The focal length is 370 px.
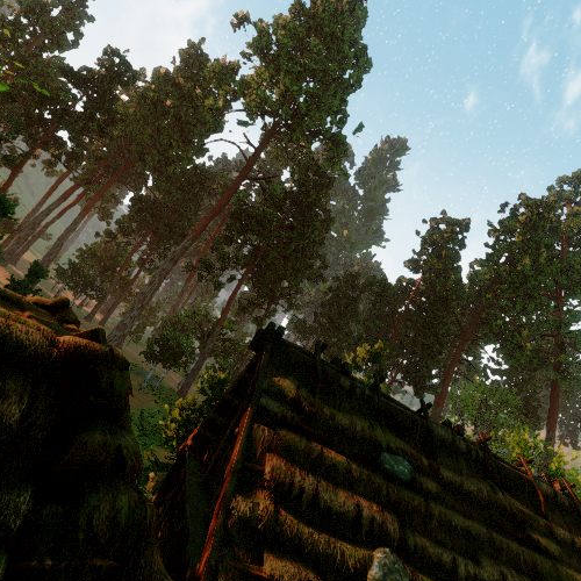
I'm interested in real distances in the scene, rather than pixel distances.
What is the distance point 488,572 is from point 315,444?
4535 mm

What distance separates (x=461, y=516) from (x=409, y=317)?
4012cm

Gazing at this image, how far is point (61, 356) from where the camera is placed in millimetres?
4503

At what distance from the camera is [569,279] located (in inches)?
1838

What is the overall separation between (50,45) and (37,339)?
56.2 m

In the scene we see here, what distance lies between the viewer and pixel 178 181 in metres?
50.1

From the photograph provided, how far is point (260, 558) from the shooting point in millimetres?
6280

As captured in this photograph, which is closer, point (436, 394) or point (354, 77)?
point (354, 77)

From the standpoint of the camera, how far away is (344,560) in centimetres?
682

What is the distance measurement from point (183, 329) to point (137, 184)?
68.4 feet

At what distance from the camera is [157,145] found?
45528 millimetres

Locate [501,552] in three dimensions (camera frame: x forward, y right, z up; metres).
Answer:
(8.80, 4.85, -5.95)

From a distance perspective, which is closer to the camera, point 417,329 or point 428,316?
point 417,329

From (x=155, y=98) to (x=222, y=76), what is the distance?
27.2 feet

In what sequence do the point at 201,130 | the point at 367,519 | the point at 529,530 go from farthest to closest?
the point at 201,130
the point at 529,530
the point at 367,519

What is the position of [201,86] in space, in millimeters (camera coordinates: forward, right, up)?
(47266, -11571, 26829)

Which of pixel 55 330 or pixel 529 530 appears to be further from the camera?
pixel 529 530

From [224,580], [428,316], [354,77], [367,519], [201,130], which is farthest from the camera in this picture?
[428,316]

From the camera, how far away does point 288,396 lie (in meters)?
8.51

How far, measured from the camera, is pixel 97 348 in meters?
4.81

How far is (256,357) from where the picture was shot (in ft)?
33.4

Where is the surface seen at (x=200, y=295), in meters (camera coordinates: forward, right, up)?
(68.25, -16.00, -0.62)

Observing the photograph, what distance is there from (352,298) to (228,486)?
150 feet
